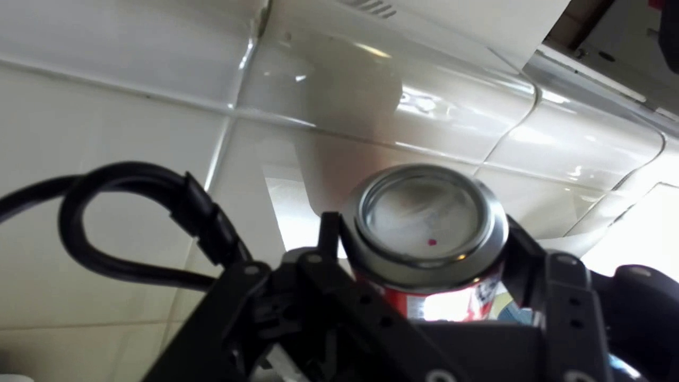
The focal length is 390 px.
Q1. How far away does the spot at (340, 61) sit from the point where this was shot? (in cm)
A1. about 16.1 cm

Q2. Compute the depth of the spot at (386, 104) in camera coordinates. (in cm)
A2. about 18.4 cm

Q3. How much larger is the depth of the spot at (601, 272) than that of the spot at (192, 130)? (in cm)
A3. about 23.3 cm

